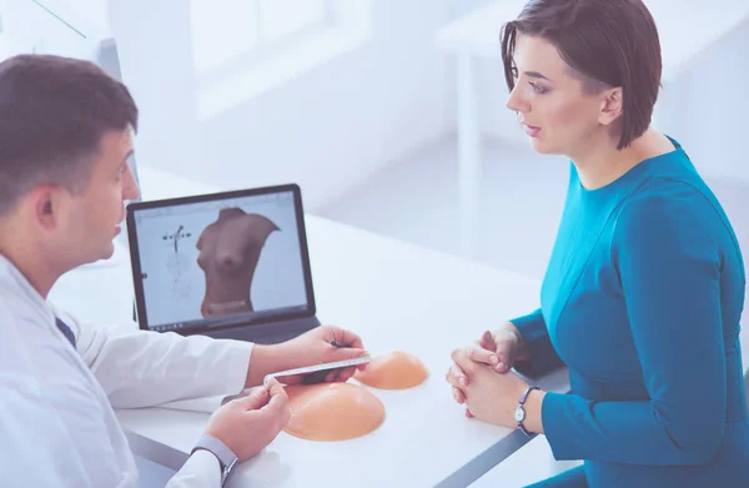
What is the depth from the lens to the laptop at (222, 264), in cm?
264.0
